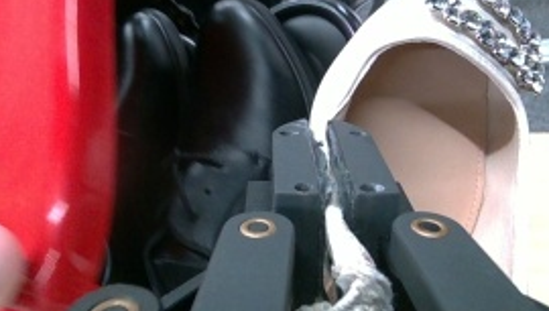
Question: Depth of the surface at (x=273, y=98) from the viewer? A rough figure will do.
Answer: Roughly 300 mm

Question: What's the straight distance from the surface at (x=247, y=92) over to the thin strap located at (x=346, y=291)? A rough figure will do.
Answer: Roughly 238 mm

Question: Let me know the depth of the surface at (x=289, y=92). A rough figure will do.
Answer: Roughly 306 mm

Question: Looking at this photo, what's the depth of the surface at (x=495, y=194)? A rough figure will do.
Answer: Roughly 161 mm

Question: The surface at (x=413, y=106) or the thin strap located at (x=346, y=291), farther from camera?
Answer: The surface at (x=413, y=106)

